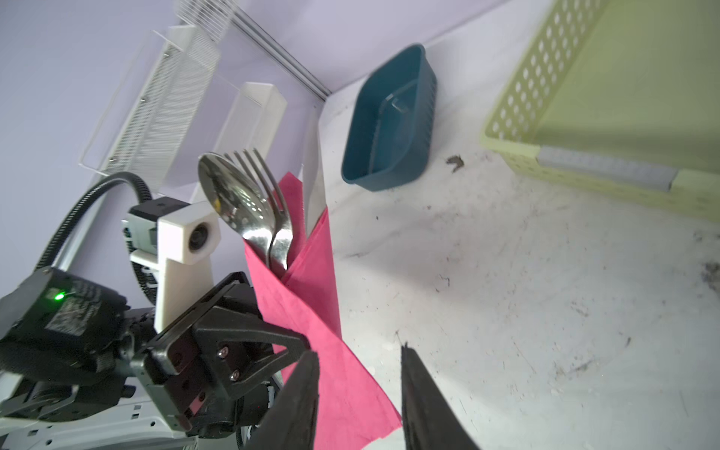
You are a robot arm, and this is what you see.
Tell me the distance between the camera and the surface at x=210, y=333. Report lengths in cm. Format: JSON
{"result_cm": 17.3}
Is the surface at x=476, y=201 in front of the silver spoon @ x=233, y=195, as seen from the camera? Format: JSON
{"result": false}
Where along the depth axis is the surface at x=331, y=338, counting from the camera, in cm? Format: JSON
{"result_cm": 15.8}
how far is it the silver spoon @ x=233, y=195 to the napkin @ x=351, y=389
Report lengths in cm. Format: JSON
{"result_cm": 13.5}
